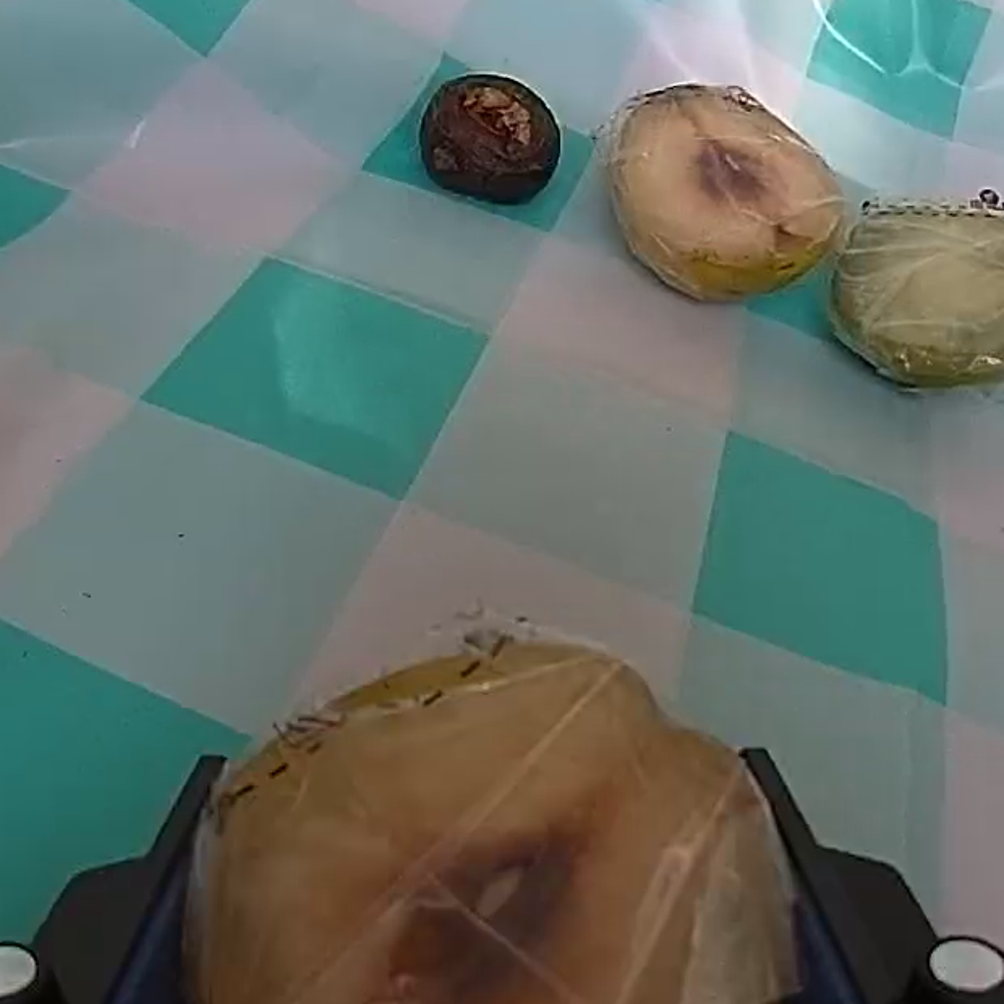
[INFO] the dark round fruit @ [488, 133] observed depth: 10.0 inches.
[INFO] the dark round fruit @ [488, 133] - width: 1.5 inches.
